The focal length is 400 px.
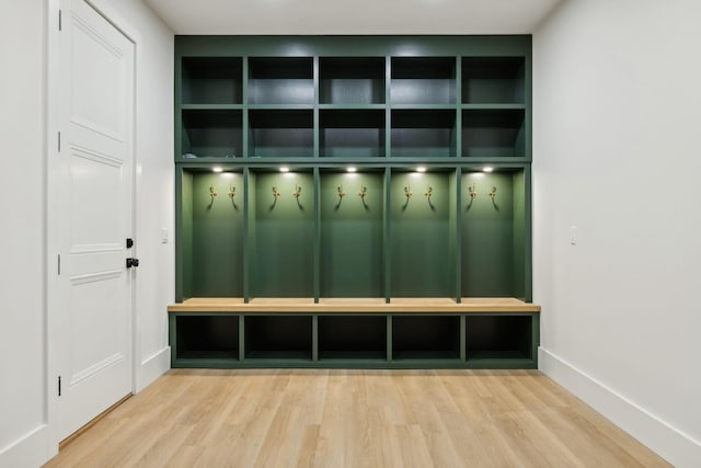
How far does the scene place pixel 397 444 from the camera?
7.22ft

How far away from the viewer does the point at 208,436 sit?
7.53 ft

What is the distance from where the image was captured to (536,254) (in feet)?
11.5

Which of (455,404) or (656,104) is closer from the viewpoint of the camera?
(656,104)

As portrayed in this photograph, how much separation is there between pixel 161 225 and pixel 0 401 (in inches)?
68.5

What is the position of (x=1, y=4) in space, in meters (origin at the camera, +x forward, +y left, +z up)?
(1.80, 1.55, 1.02)

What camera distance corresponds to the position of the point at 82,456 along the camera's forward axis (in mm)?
2094

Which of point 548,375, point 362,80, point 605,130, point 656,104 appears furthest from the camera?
point 362,80

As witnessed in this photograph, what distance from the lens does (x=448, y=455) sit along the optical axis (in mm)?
2090

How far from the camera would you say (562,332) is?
3105mm

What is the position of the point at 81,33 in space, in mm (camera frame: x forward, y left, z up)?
(2371, 1578, 1176)

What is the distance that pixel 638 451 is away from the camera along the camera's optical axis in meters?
2.13

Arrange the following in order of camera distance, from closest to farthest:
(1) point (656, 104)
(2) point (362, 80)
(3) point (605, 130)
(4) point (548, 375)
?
(1) point (656, 104), (3) point (605, 130), (4) point (548, 375), (2) point (362, 80)

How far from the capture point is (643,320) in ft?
7.30

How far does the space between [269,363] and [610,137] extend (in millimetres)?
3040

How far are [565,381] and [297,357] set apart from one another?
7.07 ft

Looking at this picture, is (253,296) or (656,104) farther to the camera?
(253,296)

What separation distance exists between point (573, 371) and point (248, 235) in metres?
2.79

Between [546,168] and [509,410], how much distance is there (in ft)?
6.34

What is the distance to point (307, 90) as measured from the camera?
3881 mm

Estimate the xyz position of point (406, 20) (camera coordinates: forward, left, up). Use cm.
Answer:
(333, -46, 176)

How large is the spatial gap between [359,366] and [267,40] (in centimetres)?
297

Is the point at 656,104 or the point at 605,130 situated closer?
the point at 656,104
